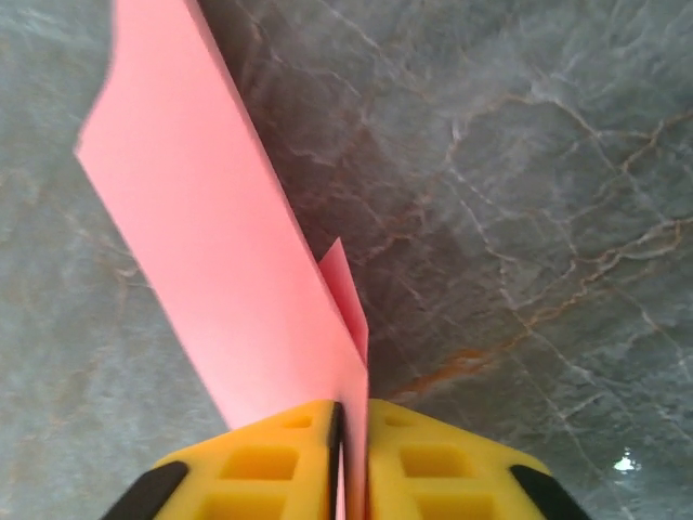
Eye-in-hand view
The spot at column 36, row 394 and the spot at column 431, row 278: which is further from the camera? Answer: the spot at column 36, row 394
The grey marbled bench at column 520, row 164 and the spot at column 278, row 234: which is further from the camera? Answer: the spot at column 278, row 234
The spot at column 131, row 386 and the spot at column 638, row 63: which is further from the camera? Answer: the spot at column 131, row 386
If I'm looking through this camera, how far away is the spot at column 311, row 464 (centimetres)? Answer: 6.4 cm
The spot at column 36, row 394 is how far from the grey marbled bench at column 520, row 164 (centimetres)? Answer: 27.0 cm
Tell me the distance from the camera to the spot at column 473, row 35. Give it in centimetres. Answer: 8.0 cm
